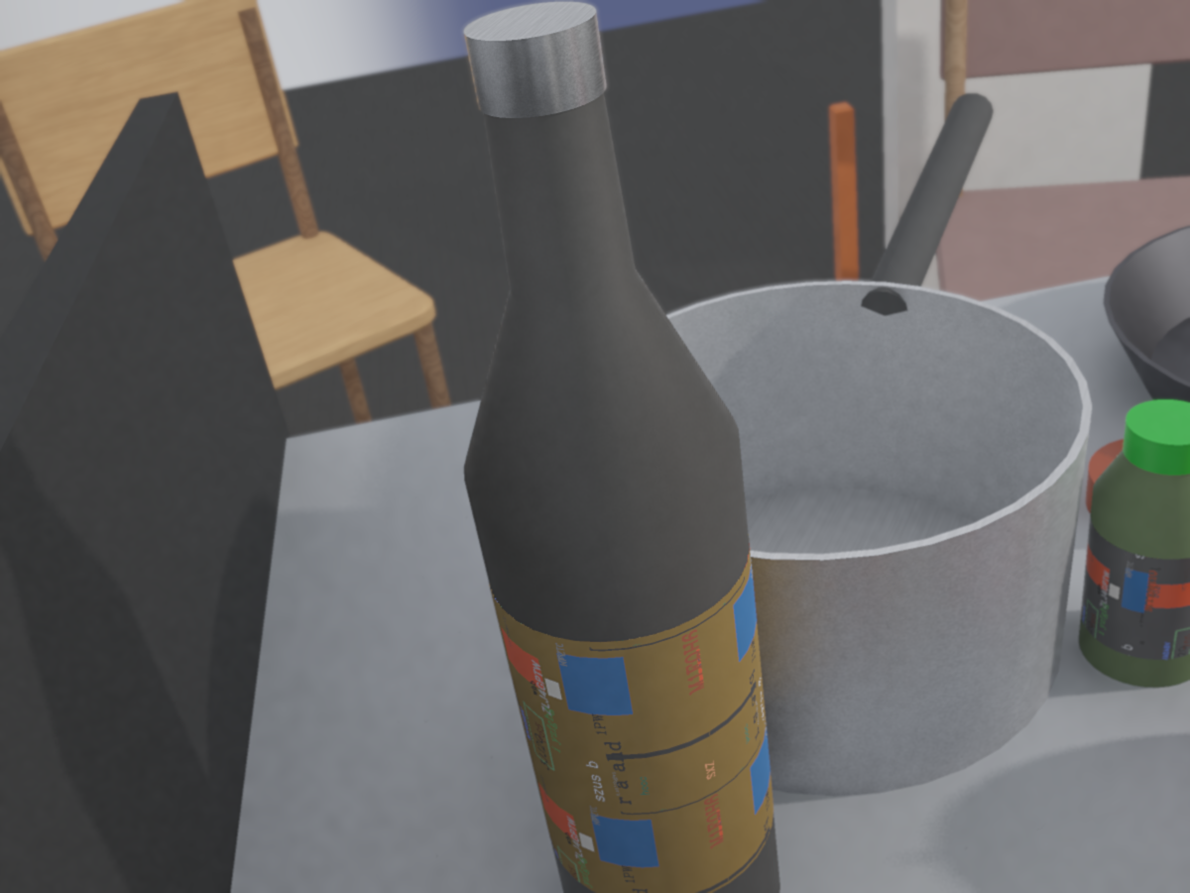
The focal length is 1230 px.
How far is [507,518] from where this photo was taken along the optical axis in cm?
31.4

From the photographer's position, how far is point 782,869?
43.6 centimetres

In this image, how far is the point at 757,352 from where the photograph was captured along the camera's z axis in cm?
57.5

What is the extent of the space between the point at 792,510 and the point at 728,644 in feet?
0.881

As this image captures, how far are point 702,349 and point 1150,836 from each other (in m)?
0.268

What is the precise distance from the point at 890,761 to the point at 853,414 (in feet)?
0.626

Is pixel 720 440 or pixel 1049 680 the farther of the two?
pixel 1049 680

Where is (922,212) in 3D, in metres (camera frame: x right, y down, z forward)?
(0.154, -0.110, 0.581)

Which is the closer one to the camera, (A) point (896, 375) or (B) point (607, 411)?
(B) point (607, 411)

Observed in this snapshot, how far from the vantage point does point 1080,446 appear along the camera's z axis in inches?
16.80

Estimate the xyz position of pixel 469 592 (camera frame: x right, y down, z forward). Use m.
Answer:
(-0.060, 0.070, 0.591)

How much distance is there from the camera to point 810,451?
0.604 meters

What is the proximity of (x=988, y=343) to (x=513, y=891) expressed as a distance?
294 millimetres

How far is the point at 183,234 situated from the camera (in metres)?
0.589

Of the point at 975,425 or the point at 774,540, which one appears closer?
the point at 975,425

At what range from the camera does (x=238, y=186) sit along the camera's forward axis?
12.091 feet

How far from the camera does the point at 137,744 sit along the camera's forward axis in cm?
39.7
